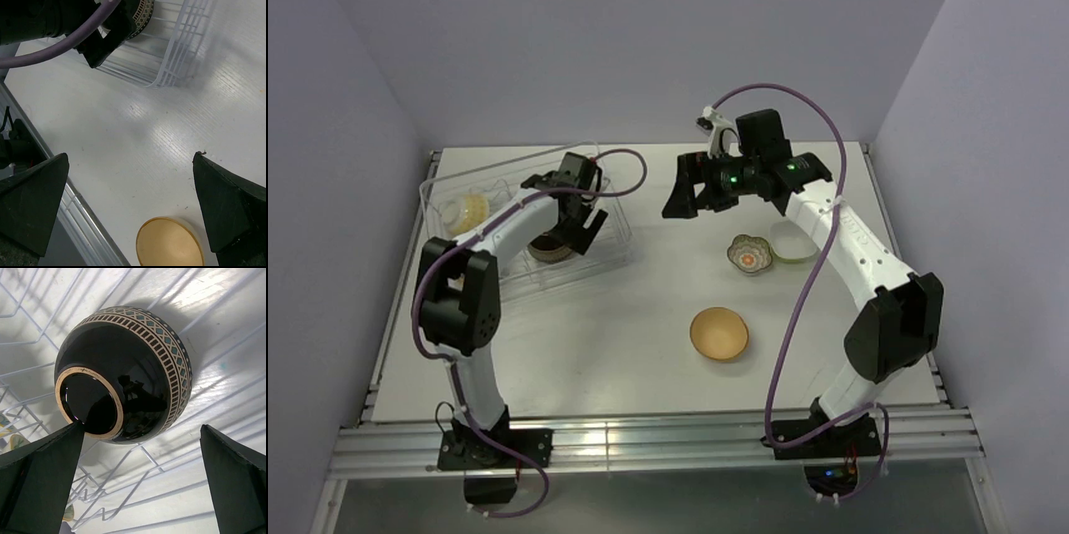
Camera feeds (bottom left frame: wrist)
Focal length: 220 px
The dark brown bowl at 124,379 closer than 1.7 cm to the fingertips? (yes/no)
Answer:
No
